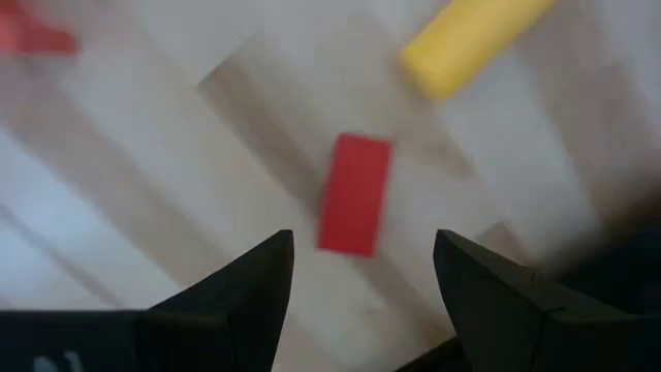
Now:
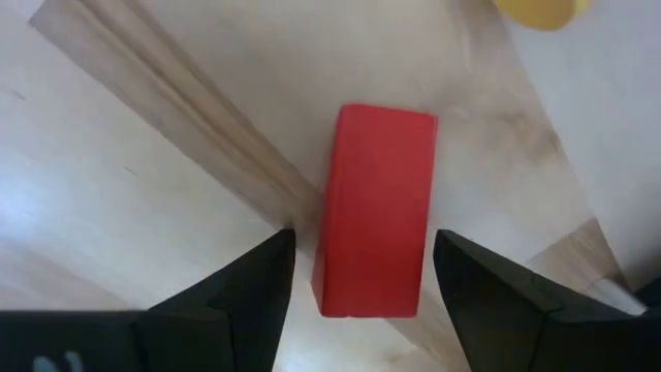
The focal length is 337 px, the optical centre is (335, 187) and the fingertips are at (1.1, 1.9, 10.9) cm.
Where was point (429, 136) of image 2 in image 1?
[385, 156]
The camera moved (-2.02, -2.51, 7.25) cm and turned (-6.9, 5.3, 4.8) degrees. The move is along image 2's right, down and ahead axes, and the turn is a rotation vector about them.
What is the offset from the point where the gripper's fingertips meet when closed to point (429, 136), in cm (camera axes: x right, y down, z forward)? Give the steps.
Match in image 1: (385, 156)
Lens distortion: small
Without the rotation = (385, 156) rotated by (6.9, -5.3, -4.8) degrees = (350, 112)
Shift in x = 350 − 429 = -79 px
Pixels from centre = 350 − 335 = 15 px
Depth = (focal length × move right − pixels from centre × move ahead) / shift = (337 × (-2.02) − 15 × 7.25) / (-79) = (-680.74 − 108.75) / (-79) = -789.49 / (-79) = 10.0 cm
Right of the camera = (x − centre x) × depth / focal length = (429 − 335) × 10.0 / 337 = 2.8 cm
Down from the camera = (y − centre y) × depth / focal length = (136 − 187) × 10.0 / 337 = -1.5 cm
Offset = (right, down, depth) − fingertips = (2.8, -1.5, 10.0) − (1.1, 1.9, 10.9) = (1.7, -3.4, -0.9) cm
Between the fingers? no
